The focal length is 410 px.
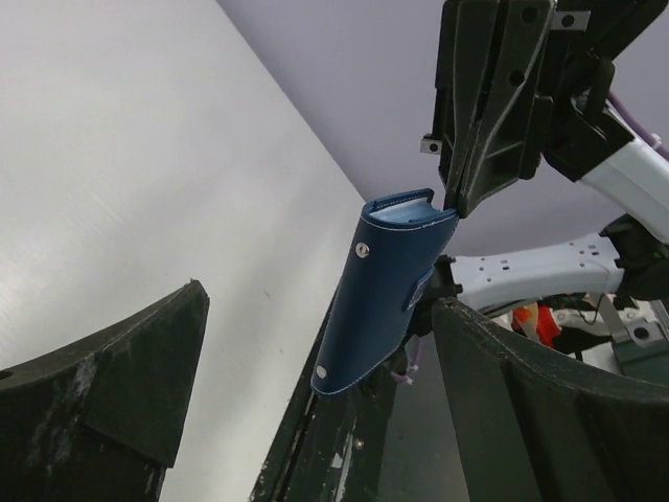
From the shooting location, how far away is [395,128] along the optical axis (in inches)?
29.60

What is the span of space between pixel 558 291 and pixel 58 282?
0.52 m

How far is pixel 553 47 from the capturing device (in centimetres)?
23.7

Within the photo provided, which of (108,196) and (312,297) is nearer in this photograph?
(108,196)

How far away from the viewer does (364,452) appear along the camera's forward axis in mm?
483

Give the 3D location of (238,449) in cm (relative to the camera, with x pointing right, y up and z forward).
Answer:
(-8.5, -16.8, 35.3)

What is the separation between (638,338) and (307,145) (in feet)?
2.39

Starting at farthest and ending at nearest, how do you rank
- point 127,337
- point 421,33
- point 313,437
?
point 421,33 → point 313,437 → point 127,337

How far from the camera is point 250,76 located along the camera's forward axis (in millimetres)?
662

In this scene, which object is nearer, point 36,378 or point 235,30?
point 36,378

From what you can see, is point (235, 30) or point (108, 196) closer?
point (108, 196)

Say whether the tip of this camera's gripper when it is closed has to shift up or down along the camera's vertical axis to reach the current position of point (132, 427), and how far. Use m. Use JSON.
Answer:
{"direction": "down", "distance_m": 0.022}

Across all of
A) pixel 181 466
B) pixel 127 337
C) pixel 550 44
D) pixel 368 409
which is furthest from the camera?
pixel 368 409

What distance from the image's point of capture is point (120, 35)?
46.0 cm

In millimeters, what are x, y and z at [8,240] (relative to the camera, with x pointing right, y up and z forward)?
(-229, 11, 282)

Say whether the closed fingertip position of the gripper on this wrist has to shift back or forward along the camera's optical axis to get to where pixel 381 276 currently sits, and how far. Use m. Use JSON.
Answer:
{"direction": "forward", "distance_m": 0.041}

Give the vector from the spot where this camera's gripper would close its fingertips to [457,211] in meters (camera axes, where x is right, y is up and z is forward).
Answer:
(0.068, 0.042, 0.062)

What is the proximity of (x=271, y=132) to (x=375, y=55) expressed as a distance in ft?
0.77

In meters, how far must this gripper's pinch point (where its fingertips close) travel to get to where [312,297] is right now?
0.39

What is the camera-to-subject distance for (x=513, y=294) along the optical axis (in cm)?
50.9

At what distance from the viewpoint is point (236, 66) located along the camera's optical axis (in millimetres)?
638

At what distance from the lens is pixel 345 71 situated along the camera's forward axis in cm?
72.1

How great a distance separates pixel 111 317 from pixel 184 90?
0.32 m

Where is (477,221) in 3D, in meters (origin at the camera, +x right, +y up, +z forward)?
(0.277, 0.069, 0.807)

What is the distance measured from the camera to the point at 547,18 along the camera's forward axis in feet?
0.70

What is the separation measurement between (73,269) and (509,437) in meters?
0.33
